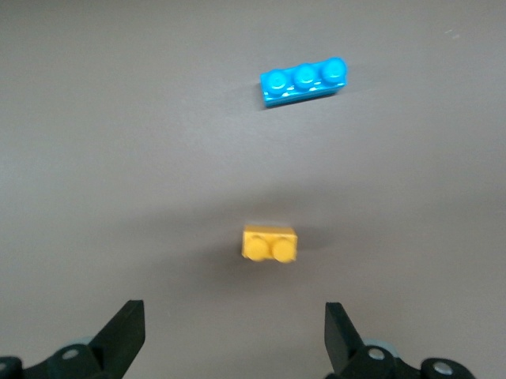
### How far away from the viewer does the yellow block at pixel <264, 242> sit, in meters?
0.354 meters

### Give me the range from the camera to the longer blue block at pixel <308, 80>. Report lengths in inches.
12.9 inches

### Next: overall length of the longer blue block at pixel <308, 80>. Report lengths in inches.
3.7 inches

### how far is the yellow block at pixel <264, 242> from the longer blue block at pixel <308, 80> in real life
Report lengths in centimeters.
18.6 centimeters

